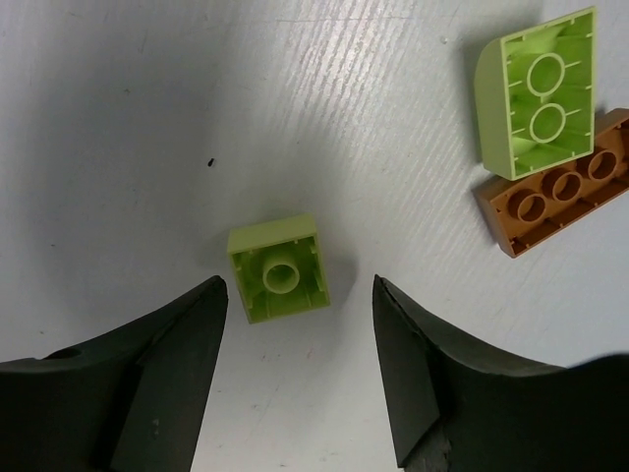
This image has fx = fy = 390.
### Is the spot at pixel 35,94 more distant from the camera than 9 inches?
No

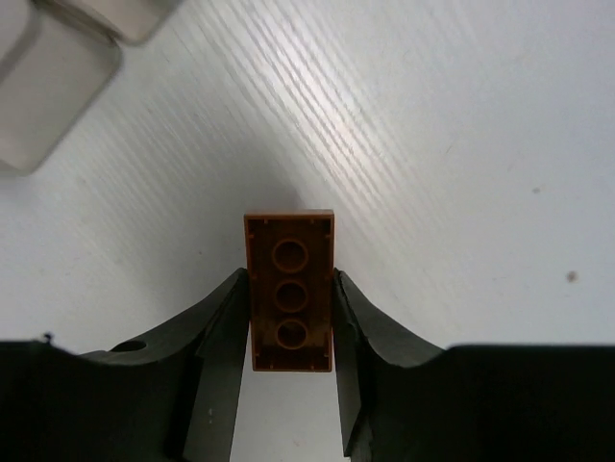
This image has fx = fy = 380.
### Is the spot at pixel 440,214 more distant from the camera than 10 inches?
No

